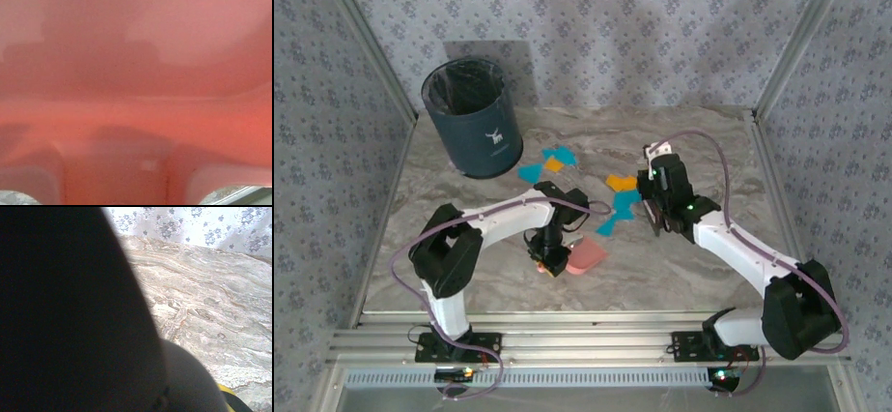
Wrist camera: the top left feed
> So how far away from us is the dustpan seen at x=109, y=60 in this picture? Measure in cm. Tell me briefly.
Along the camera's viewing axis, the dustpan seen at x=109, y=60 is 8.1 cm out.
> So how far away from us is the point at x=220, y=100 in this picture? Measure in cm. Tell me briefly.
Along the camera's viewing axis, the point at x=220, y=100 is 8.5 cm out.
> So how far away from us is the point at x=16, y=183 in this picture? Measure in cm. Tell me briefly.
Along the camera's viewing axis, the point at x=16, y=183 is 4.7 cm out.
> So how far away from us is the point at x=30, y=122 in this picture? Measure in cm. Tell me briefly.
Along the camera's viewing axis, the point at x=30, y=122 is 6.6 cm out.
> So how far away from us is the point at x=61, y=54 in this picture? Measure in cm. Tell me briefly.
Along the camera's viewing axis, the point at x=61, y=54 is 7.9 cm out.
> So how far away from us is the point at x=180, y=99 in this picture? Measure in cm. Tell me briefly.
Along the camera's viewing axis, the point at x=180, y=99 is 8.4 cm out.
